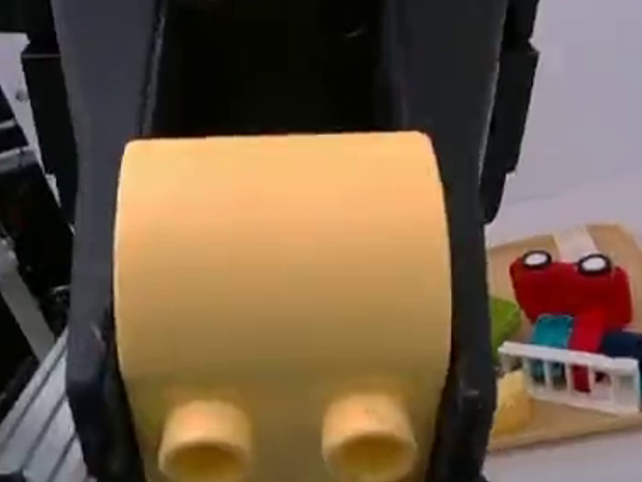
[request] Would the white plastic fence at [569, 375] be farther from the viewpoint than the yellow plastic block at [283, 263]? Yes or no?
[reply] yes
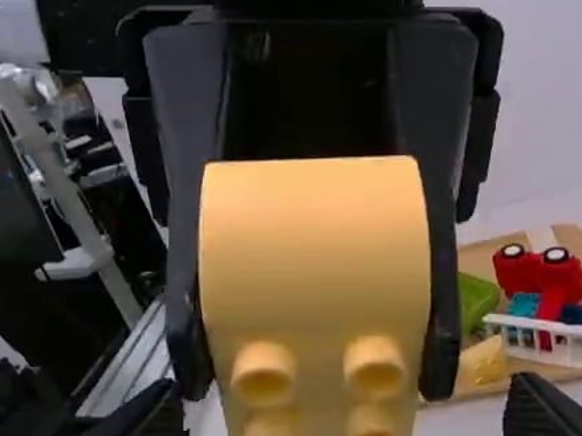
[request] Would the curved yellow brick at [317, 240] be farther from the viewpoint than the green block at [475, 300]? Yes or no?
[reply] no
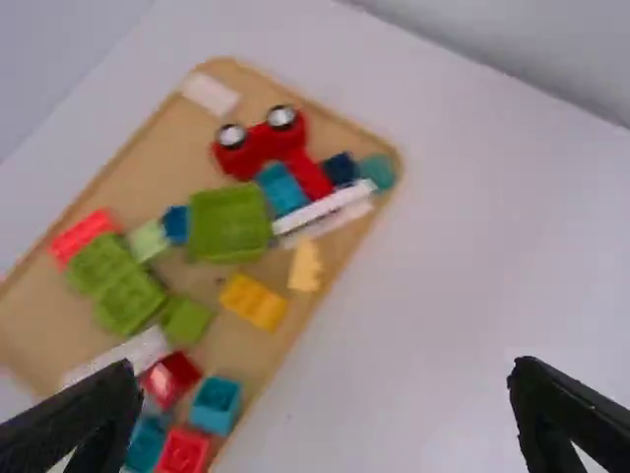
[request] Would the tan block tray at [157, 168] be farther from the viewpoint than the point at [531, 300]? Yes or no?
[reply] yes
